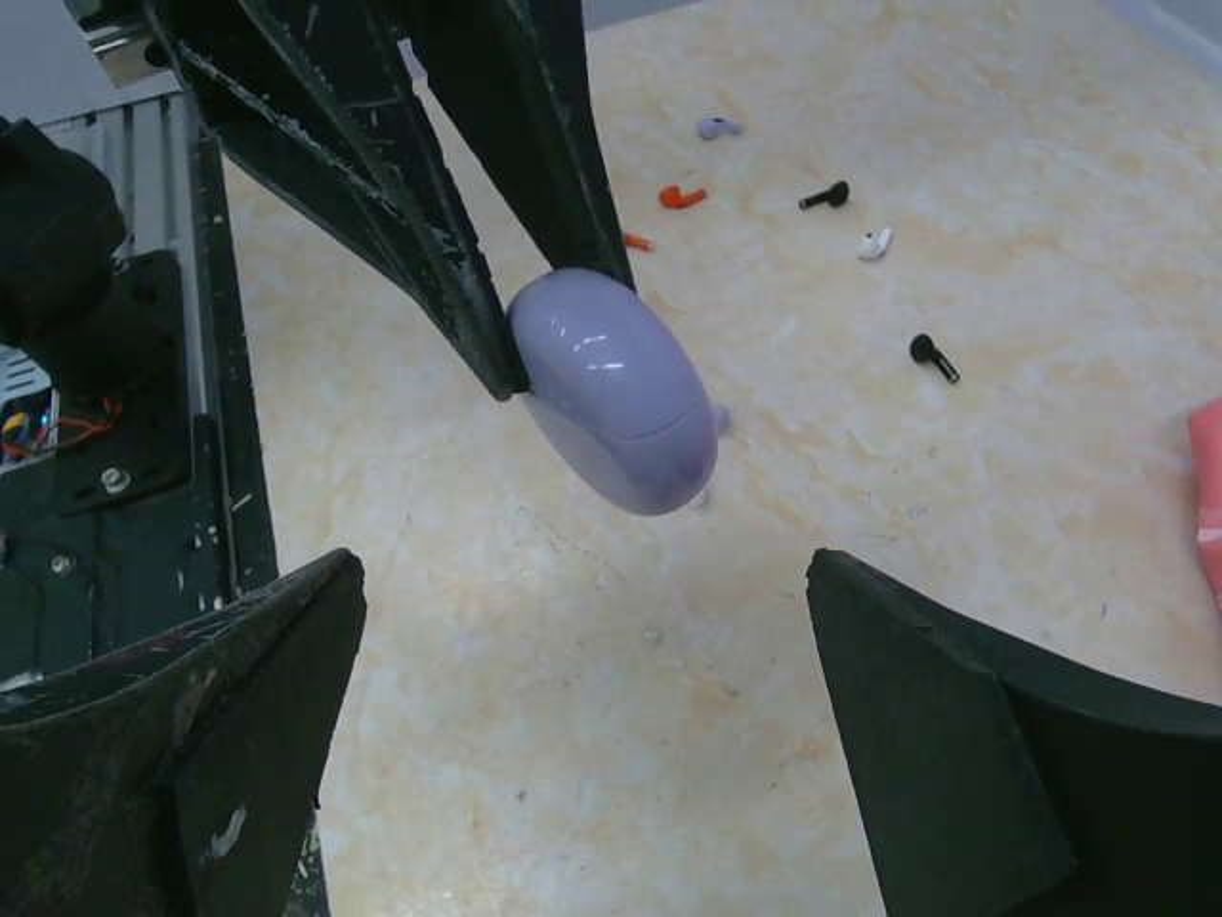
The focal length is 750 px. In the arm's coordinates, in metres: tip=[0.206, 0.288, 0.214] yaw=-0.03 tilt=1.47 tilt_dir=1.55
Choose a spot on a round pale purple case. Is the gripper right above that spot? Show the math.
Round pale purple case: pixel (617, 400)
Where the gripper would land: (619, 782)
Gap right in the image: about 0.007 m
Gap up in the image: about 0.008 m
Image right, in the arm's axes = (cos(yaw), sin(yaw)) = (cos(-0.03), sin(-0.03)) = (1.000, -0.030)
Image up, in the arm's axes = (-sin(yaw), cos(yaw)) = (0.030, 1.000)
Move = gap right * image right + gap up * image up = 0.007 * (1.000, -0.030) + 0.008 * (0.030, 1.000) = (0.007, 0.008) m
New position = tip + move = (0.206, 0.288) + (0.007, 0.008) = (0.213, 0.296) m
Distance to move = sqrt(0.007^2 + 0.008^2) = 0.011 m
Lined up (within 0.02 m)? 0.011 < 0.02, so yes
